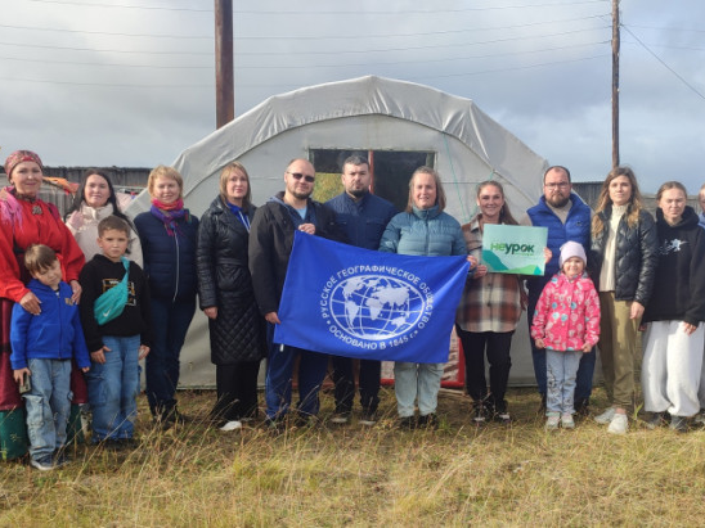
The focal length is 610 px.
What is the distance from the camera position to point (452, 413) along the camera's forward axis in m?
5.36

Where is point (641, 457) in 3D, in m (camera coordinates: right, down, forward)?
(1.89, 1.27, 3.93)

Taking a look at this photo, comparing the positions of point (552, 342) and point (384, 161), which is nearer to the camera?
point (552, 342)

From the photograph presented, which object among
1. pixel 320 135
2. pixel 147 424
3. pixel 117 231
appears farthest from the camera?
pixel 320 135

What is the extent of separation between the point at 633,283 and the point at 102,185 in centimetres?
401

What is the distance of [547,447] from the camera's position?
14.3 feet

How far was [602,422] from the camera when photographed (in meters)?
4.83

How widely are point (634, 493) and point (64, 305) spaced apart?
365 centimetres

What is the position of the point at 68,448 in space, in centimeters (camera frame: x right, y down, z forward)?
(-193, 126, 416)

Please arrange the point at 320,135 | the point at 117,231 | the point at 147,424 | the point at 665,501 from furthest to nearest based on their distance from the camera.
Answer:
the point at 320,135
the point at 147,424
the point at 117,231
the point at 665,501

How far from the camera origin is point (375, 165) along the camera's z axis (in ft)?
20.4

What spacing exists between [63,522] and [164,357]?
1588 millimetres

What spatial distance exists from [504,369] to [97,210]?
3.28 metres

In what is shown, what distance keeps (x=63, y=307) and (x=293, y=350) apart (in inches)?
64.5

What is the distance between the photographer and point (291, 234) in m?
4.38

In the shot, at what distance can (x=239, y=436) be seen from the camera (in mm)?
4525

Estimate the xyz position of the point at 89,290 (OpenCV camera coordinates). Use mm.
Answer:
(-1718, 176, 3989)

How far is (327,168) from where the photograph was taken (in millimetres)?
6217

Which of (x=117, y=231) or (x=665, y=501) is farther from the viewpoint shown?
(x=117, y=231)

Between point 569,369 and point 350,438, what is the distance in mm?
1785

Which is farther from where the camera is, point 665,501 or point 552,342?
point 552,342

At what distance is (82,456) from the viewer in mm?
4090

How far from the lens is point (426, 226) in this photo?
456 cm
